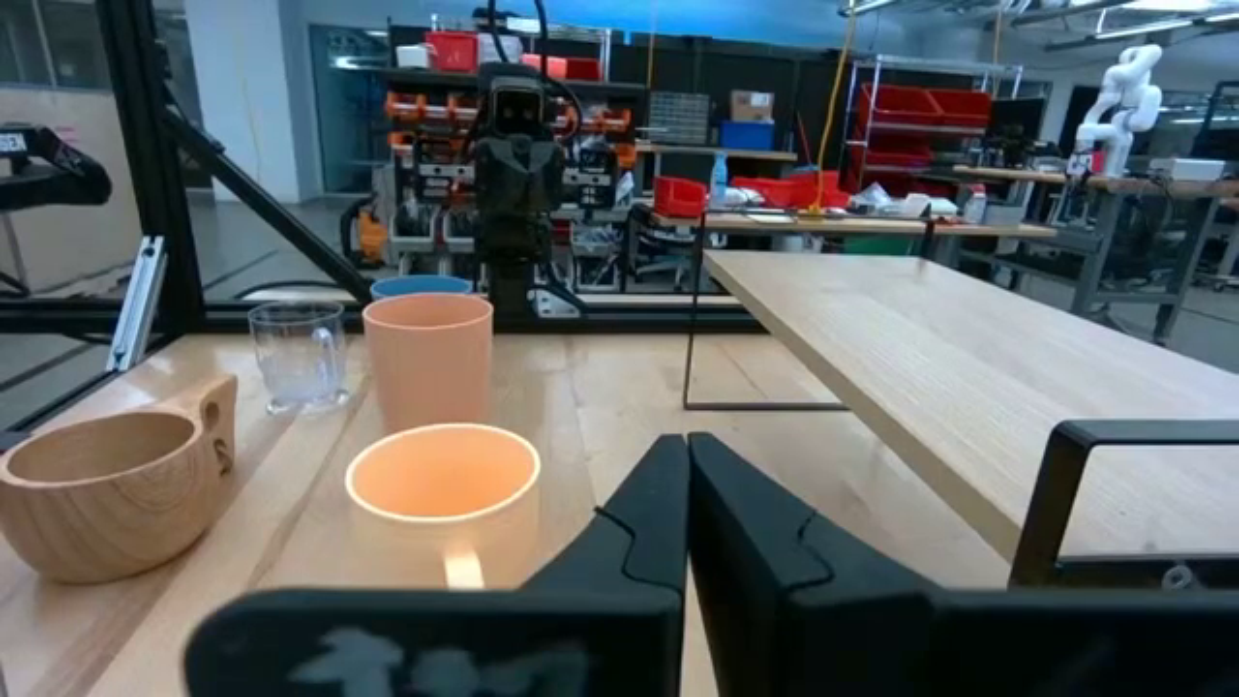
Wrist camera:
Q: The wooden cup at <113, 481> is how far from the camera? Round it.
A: 31 centimeters
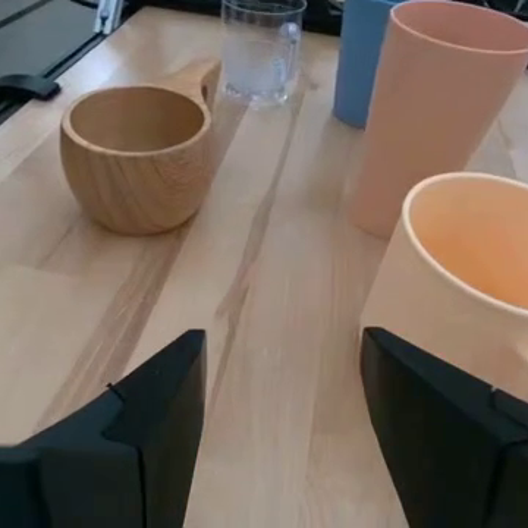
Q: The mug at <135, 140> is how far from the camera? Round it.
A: 33 centimeters
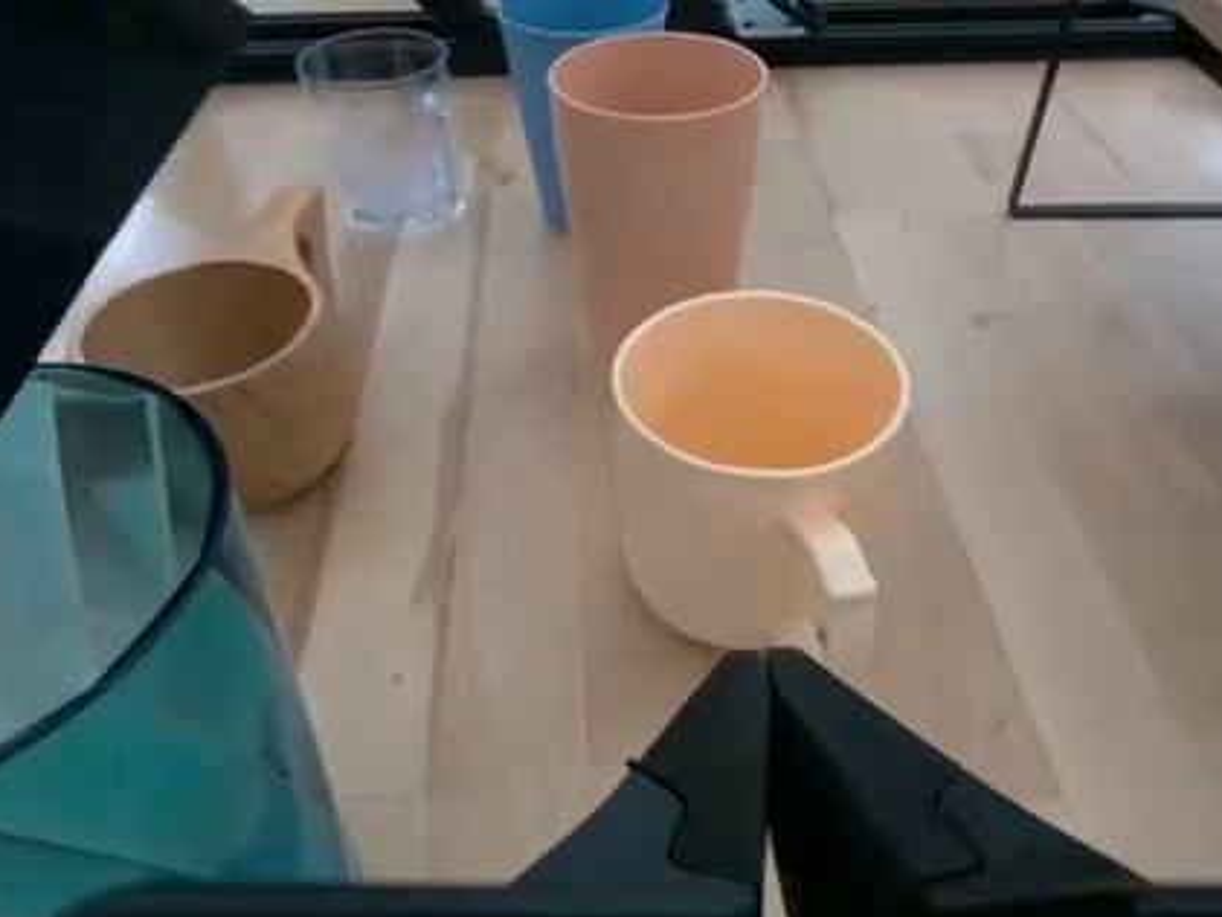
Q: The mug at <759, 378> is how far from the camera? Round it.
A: 31 centimeters
